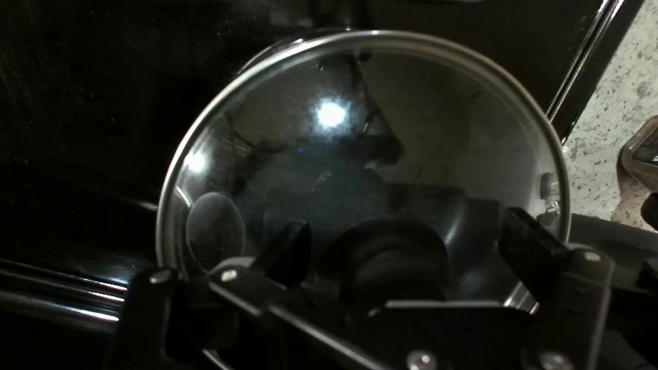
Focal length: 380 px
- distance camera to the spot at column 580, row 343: 74 mm
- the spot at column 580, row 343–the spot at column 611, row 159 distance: 354 mm
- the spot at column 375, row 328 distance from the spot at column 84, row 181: 247 mm
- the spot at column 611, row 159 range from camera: 352 mm
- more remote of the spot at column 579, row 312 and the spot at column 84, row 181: the spot at column 84, row 181
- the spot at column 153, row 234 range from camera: 269 mm
